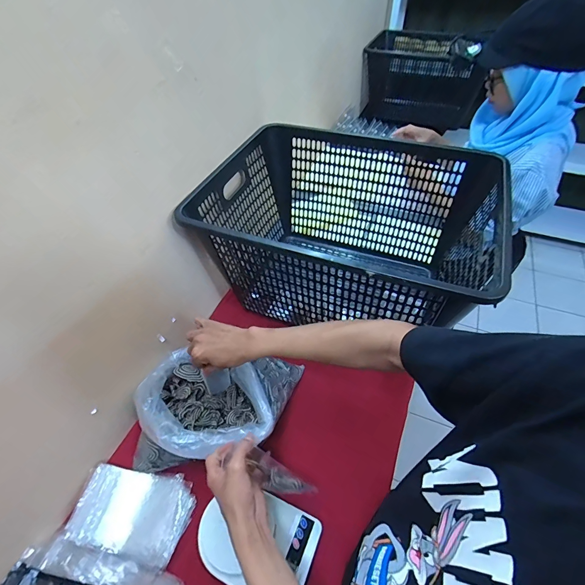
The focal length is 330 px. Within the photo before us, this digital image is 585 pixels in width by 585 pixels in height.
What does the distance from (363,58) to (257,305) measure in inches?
57.60

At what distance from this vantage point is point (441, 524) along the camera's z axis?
31.9cm

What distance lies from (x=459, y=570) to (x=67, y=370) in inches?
25.14

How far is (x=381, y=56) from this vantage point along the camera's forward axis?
1.599m

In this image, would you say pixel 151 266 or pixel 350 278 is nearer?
pixel 350 278

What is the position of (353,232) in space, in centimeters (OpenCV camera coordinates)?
(17.3, -17.0, 93.6)

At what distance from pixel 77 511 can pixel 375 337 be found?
0.551m

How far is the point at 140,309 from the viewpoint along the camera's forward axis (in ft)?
2.099

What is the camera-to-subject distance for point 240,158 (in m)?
0.771

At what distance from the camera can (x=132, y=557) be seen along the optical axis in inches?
20.48

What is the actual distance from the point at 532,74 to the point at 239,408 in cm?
93.0

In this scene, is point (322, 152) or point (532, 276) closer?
point (322, 152)

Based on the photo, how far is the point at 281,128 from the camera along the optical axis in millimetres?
811

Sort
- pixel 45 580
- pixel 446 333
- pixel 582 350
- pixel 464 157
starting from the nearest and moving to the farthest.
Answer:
1. pixel 582 350
2. pixel 446 333
3. pixel 45 580
4. pixel 464 157

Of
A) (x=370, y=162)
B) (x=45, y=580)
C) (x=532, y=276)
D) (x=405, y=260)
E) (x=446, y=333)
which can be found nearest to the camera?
(x=446, y=333)

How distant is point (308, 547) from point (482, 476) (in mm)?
364

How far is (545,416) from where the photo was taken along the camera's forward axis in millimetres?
252

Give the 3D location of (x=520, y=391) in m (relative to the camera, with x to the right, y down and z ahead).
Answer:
(0.195, 0.084, 0.282)

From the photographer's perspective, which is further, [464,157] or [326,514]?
[464,157]

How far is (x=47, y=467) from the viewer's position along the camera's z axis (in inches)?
22.30

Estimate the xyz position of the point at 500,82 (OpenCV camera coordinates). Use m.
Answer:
(0.494, -0.499, 0.783)

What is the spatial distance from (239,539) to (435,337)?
34.0 centimetres

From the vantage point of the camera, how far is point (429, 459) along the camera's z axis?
0.391m
